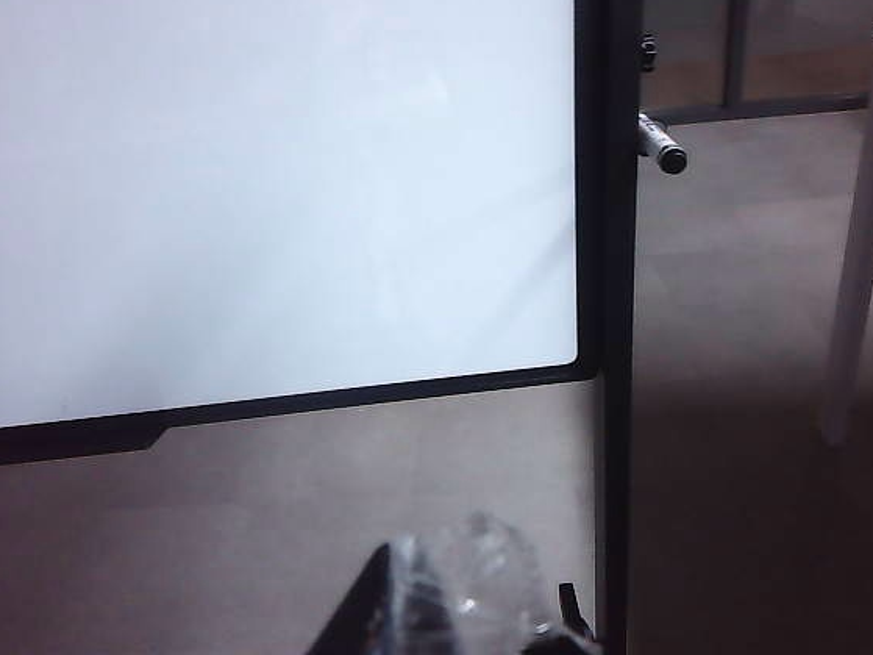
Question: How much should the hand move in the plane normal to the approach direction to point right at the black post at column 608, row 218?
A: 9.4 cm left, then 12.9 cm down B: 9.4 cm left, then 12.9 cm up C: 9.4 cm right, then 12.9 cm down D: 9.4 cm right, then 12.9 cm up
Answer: C: 9.4 cm right, then 12.9 cm down

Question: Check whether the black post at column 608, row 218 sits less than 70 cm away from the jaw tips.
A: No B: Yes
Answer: B: Yes

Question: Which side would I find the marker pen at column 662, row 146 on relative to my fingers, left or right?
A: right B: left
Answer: A: right

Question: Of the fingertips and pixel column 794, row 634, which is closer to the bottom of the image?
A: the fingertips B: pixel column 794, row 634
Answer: B: pixel column 794, row 634

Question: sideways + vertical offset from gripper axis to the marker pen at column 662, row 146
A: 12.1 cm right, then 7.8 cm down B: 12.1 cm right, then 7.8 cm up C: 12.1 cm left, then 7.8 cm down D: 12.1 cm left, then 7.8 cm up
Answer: A: 12.1 cm right, then 7.8 cm down

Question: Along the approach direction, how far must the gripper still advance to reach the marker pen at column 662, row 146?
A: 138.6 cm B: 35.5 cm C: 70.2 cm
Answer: B: 35.5 cm

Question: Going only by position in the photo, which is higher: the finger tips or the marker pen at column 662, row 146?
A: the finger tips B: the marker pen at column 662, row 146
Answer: B: the marker pen at column 662, row 146

